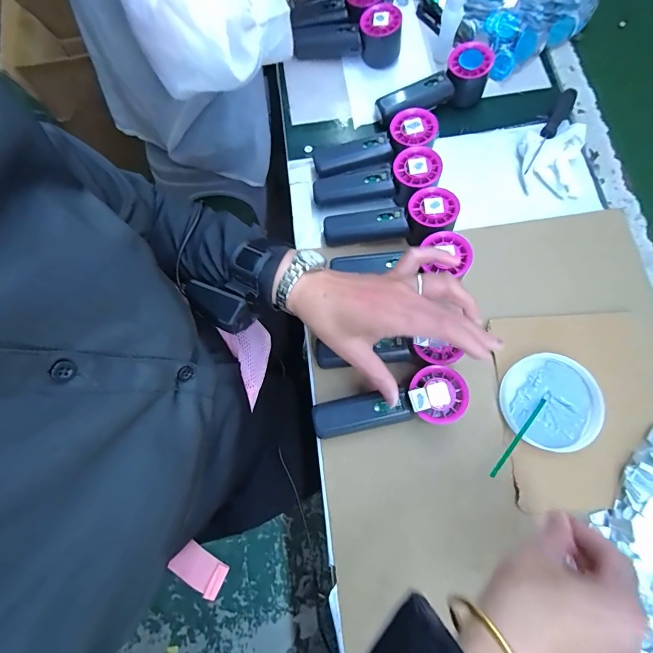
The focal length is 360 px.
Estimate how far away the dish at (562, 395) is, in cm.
39.6
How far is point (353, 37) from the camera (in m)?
0.507
